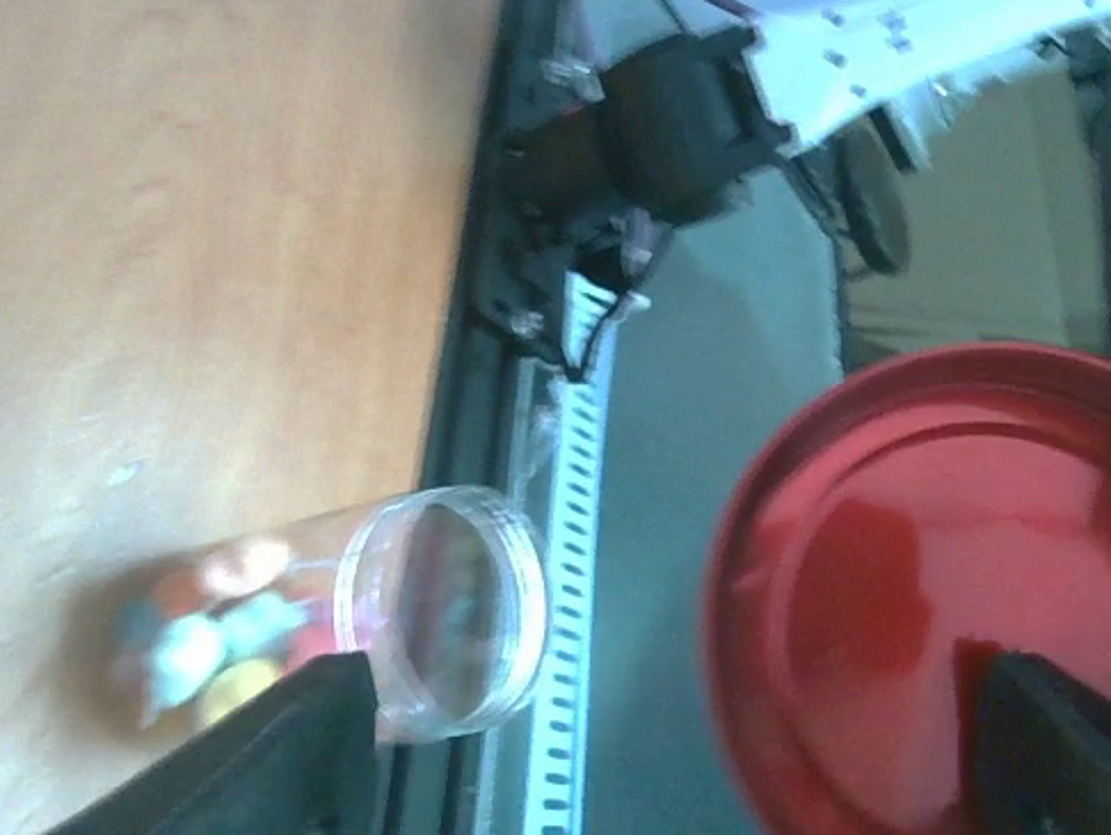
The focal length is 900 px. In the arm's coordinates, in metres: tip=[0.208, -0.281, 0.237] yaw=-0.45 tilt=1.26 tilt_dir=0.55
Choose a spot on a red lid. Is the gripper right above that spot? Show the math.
Red lid: pixel (968, 499)
Going straight down, the gripper lands at: (679, 711)
Gap right in the image ~ 0.016 m
Gap up in the image ~ 0.023 m
Image right, in the arm's axes = (cos(yaw), sin(yaw)) = (cos(-0.45), sin(-0.45)) = (0.900, -0.435)
Image up, in the arm's axes = (-sin(yaw), cos(yaw)) = (0.435, 0.900)
Move = gap right * image right + gap up * image up = 0.016 * (0.900, -0.435) + 0.023 * (0.435, 0.900) = (0.024, 0.014) m
Goal = tip + move = (0.208, -0.281) + (0.024, 0.014) = (0.232, -0.267) m
Length of the move = sqrt(0.024**2 + 0.014**2) = 0.028 m
Lined up (within 0.02 m)? 0.028 >= 0.02, so no
